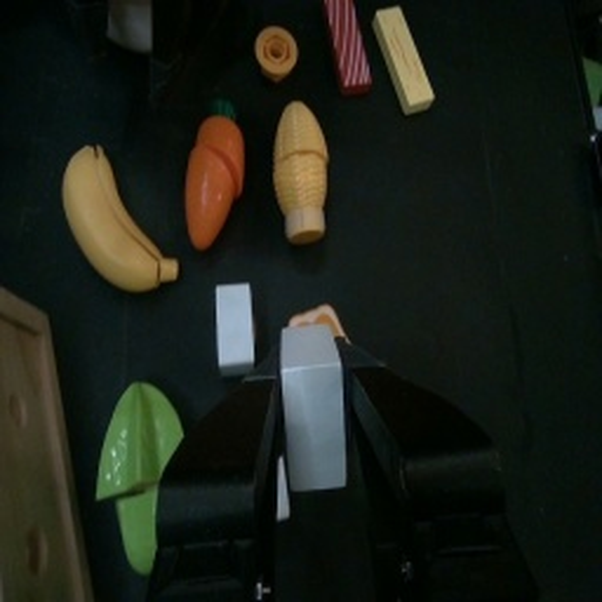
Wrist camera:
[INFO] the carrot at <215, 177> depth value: 22.9 centimetres
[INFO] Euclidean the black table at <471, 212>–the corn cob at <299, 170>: 13.6 centimetres
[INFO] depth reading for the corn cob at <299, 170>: 23.6 centimetres
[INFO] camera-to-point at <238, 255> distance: 24.8 centimetres
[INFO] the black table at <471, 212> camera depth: 27.7 centimetres
